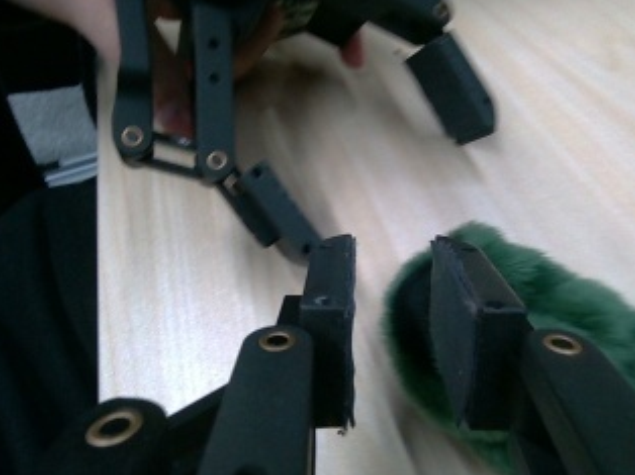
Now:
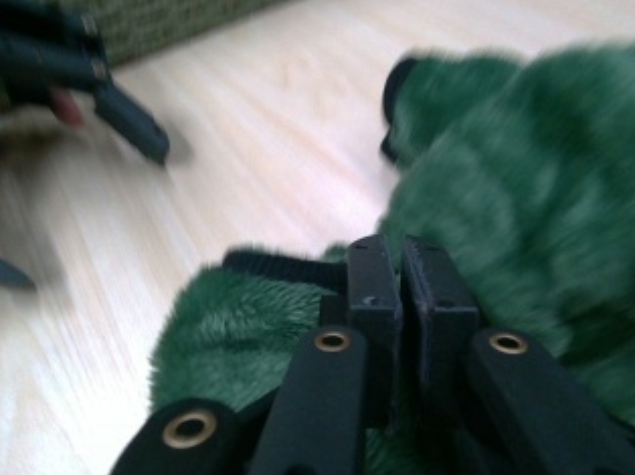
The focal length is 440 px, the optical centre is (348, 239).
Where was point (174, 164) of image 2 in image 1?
[478, 143]
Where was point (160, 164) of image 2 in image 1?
[458, 139]
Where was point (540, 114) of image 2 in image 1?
out of view
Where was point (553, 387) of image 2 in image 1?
on the gripper
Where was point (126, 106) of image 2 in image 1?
[463, 62]
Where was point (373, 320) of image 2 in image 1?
on the gripper
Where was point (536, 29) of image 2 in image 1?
out of view
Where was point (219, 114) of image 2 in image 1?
[529, 88]
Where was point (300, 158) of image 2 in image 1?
out of view
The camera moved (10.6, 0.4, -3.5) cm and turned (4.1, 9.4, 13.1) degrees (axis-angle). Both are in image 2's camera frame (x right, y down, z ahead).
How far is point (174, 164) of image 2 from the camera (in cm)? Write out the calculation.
Same point in image 1: (478, 143)
Lens distortion: small
Corrected for the turn = (478, 143) rotated by (-4.1, -9.4, -13.1) degrees = (382, 160)
Parallax in x = 382 - 174 = 208 px
Pixels from centre = 382 - 348 = 34 px
Depth = (focal length · move right - pixels from centre · move ahead) / parallax = (440 · 10.6 - 34 · (-3.5)) / 208 = (4664 - (-119)) / 208 = 4783 / 208 = 23.0 cm
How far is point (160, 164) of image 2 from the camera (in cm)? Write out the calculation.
Same point in image 1: (458, 139)
Lens distortion: small
Corrected for the turn = (458, 139) rotated by (-4.1, -9.4, -13.1) degrees = (362, 160)
Parallax in x = 362 - 160 = 202 px
Pixels from centre = 362 - 348 = 14 px
Depth = (focal length · move right - pixels from centre · move ahead) / parallax = (440 · 10.6 - 14 · (-3.5)) / 202 = (4664 - (-49)) / 202 = 4713 / 202 = 23.3 cm
